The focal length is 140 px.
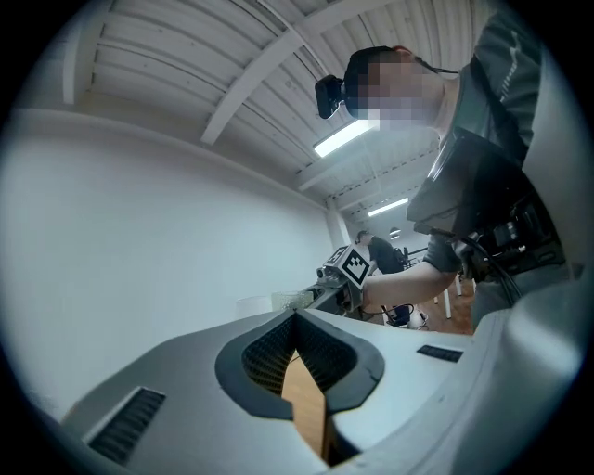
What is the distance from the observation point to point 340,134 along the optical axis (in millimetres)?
1079

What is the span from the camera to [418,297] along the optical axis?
23.3 cm

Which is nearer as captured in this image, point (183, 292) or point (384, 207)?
point (183, 292)

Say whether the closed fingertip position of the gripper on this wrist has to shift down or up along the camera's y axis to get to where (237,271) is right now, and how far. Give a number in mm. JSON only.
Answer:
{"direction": "down", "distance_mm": 278}

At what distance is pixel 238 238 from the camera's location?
1.309 meters

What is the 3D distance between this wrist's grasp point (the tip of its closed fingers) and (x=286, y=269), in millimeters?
1621

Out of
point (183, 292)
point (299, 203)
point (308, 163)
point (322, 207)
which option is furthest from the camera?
point (322, 207)

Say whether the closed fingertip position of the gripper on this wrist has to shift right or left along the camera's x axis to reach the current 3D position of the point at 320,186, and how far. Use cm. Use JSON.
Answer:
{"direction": "right", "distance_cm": 53.7}

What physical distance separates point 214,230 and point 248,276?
0.527 metres

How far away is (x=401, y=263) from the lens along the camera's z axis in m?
1.537

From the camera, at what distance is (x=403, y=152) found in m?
2.065

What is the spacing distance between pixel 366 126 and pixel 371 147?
76.3 cm

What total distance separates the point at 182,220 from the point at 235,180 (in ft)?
2.546

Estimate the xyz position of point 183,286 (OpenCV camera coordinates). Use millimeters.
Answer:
(-801, 369, 816)

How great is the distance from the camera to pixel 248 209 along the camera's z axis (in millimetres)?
1517

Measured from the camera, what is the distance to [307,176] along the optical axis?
2197 mm

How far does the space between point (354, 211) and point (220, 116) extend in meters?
4.362

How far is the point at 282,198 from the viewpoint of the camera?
2081 millimetres

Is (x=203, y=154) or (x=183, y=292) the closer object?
(x=183, y=292)

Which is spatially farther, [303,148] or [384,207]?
[384,207]

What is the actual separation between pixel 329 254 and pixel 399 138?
2.471 m

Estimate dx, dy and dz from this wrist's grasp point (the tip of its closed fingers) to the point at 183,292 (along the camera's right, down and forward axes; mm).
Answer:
(-803, 359, 690)

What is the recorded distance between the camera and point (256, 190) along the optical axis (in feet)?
5.587

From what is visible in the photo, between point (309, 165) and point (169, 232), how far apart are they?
6.954 ft

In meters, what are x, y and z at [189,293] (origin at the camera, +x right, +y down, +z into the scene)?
(-0.763, 0.427, 0.833)

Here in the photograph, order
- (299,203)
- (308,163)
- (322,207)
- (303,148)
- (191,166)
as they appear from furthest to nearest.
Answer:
(322,207), (299,203), (308,163), (303,148), (191,166)

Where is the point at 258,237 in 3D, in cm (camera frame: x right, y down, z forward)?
(-40.0, 3.3, 150.7)
